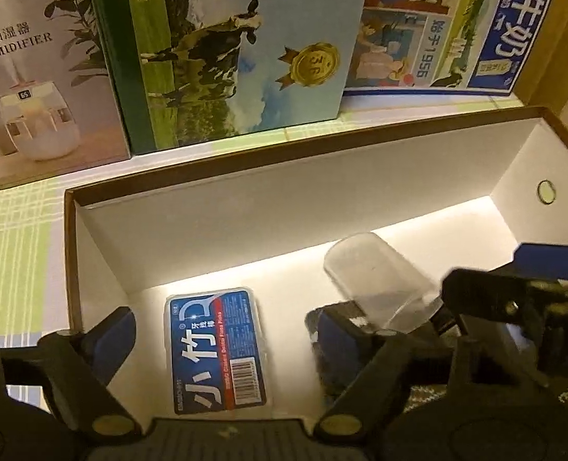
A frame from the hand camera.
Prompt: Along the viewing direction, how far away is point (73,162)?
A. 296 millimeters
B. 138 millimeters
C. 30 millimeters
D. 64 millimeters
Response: A

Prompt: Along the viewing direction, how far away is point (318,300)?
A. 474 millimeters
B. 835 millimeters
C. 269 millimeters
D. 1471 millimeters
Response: C

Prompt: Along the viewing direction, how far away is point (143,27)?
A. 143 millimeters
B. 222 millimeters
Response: B

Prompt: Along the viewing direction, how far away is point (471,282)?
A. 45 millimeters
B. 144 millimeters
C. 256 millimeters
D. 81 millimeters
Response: B

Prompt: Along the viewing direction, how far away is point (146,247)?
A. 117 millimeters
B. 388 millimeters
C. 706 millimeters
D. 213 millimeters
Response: D

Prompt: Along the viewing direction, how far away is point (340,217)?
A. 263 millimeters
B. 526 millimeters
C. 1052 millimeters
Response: A

